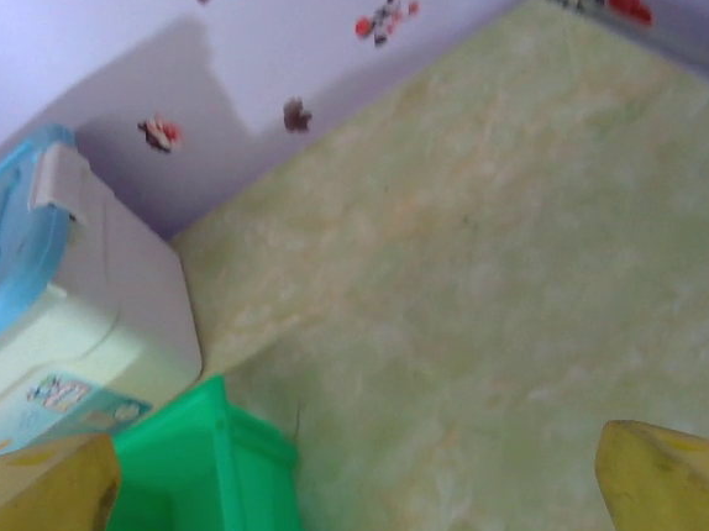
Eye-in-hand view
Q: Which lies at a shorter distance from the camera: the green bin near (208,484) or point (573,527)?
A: It looks like point (573,527) is nearer.
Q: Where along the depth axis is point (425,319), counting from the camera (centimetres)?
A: Close to 34.0 cm.
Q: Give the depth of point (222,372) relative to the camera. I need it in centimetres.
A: 40.7 cm from the camera.
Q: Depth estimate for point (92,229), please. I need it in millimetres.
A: Depth: 368 mm.
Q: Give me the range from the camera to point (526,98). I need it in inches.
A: About 16.2 in.
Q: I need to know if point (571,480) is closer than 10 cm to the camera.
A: no
